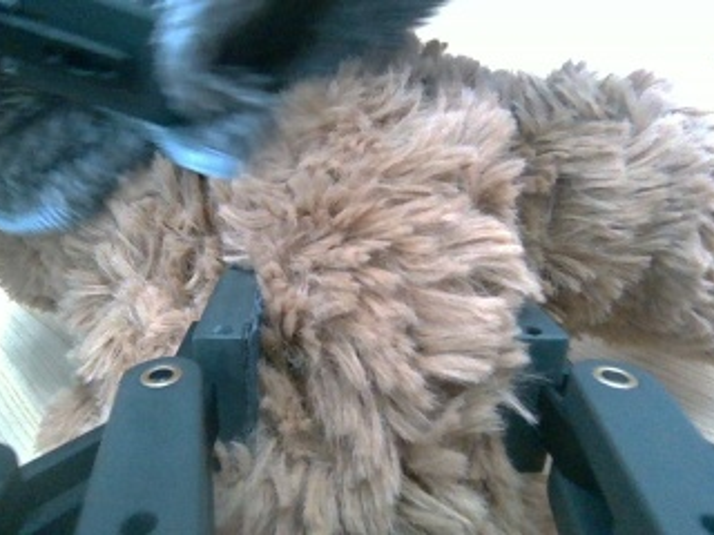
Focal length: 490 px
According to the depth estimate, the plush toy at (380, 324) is 74 millimetres from the camera.
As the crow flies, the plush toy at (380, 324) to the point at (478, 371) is 16 millimetres.
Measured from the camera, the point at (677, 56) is 309 millimetres away.
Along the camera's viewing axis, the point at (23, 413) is 184 millimetres out.
